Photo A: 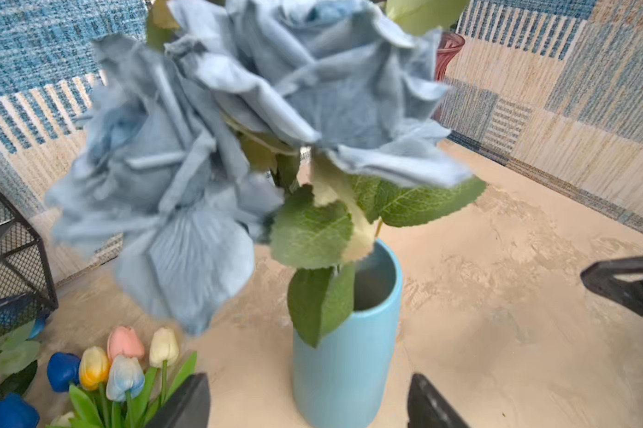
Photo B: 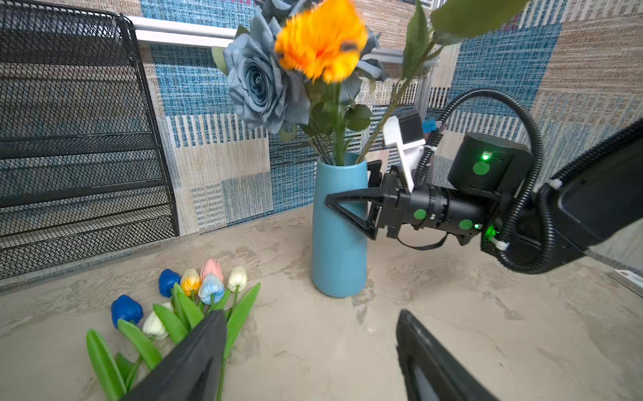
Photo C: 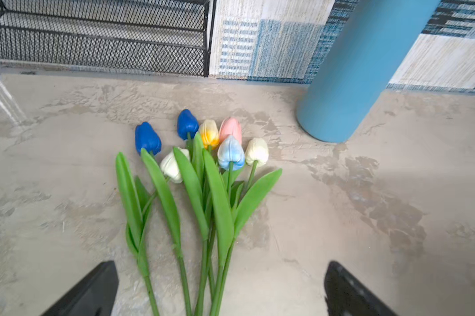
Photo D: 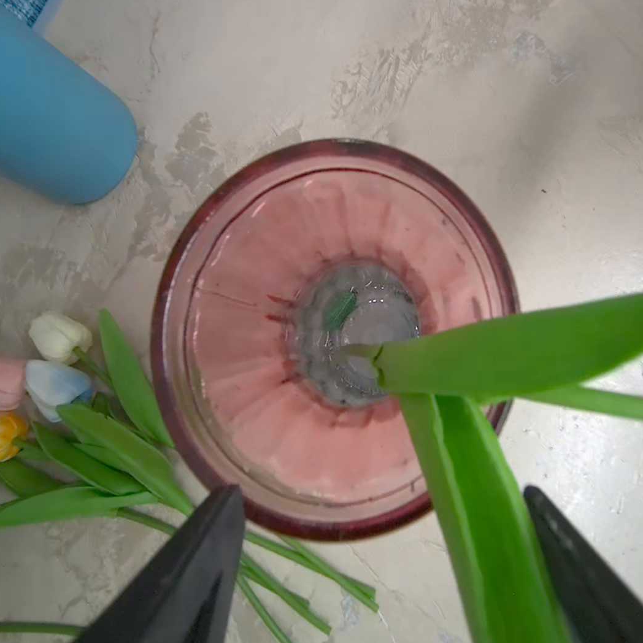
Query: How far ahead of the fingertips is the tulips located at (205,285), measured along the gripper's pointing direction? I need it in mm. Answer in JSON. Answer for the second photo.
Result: {"result_mm": 190}
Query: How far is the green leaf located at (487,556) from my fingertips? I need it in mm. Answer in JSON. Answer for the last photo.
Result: {"result_mm": 28}
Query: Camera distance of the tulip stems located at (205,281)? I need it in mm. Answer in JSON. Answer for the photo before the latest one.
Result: {"result_mm": 225}
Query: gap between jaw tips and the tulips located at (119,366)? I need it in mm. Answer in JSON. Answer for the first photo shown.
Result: {"result_mm": 338}
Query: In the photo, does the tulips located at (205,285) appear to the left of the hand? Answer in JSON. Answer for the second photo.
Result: {"result": true}
